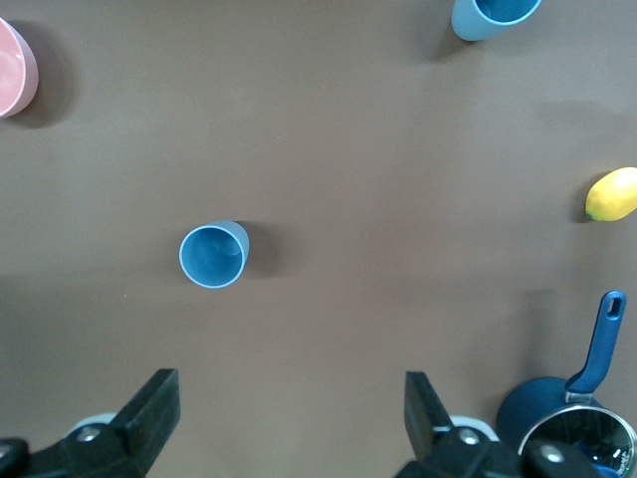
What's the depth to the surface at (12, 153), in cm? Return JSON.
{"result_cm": 54.4}
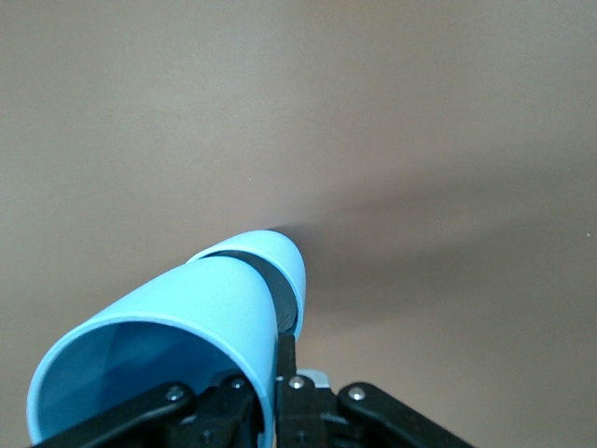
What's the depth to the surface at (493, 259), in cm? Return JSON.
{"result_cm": 29.6}
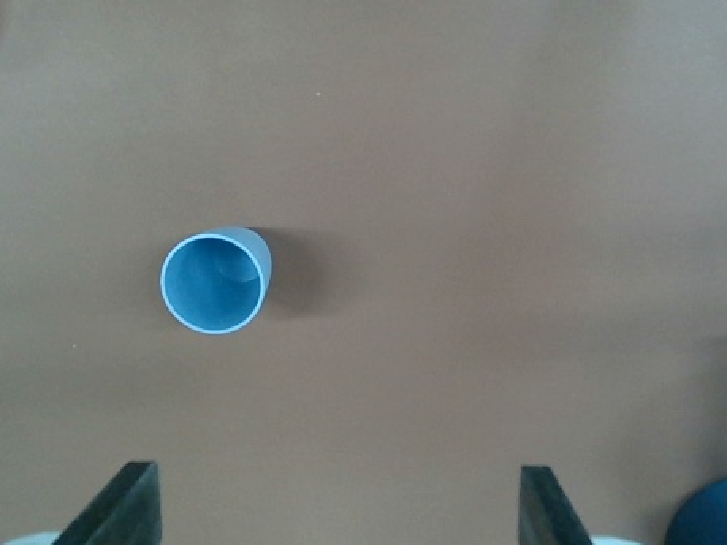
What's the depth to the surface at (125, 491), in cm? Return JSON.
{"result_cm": 13.5}
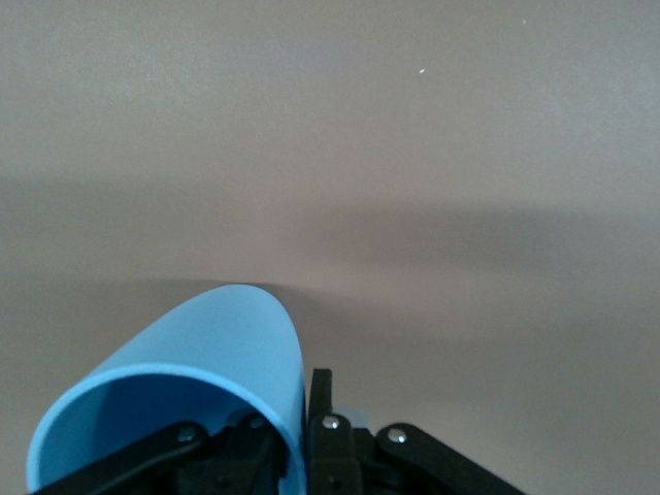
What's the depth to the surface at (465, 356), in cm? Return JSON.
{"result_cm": 21.6}
